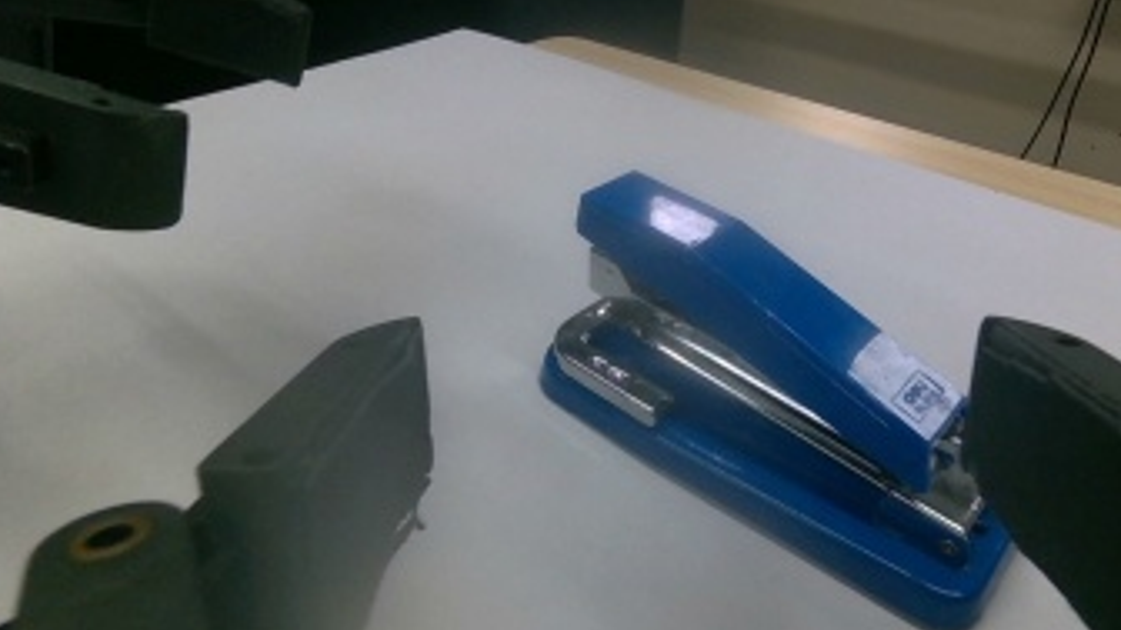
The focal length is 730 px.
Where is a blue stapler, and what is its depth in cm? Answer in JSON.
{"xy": [725, 368], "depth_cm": 19.0}
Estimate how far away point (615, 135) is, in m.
0.379
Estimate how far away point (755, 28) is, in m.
1.488
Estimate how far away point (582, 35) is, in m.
1.076
